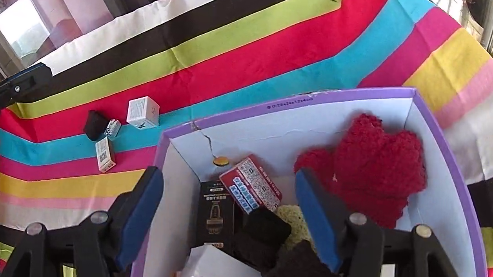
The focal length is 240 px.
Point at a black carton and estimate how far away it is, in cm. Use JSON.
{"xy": [214, 210], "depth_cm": 22.7}
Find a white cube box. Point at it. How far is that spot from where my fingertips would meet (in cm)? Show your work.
Where the fingertips would meet: at (232, 176), depth ≈ 12.9 cm
White cube box: at (142, 111), depth ≈ 37.6 cm
Forward = object depth - fingertip depth = 37.6 - 12.9 = 24.7 cm
Right of the fingertips ≈ -14.4 cm
Down from the fingertips ≈ -3.4 cm
Total distance = sqrt(forward^2 + right^2 + down^2) = sqrt(24.7^2 + (-14.4)^2 + (-3.4)^2) = 28.8 cm
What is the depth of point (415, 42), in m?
0.186
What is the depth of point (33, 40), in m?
0.554
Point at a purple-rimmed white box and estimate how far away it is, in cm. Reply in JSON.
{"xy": [344, 96], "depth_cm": 18.9}
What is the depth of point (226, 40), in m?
0.370
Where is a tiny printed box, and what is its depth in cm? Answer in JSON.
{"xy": [112, 129], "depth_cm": 41.5}
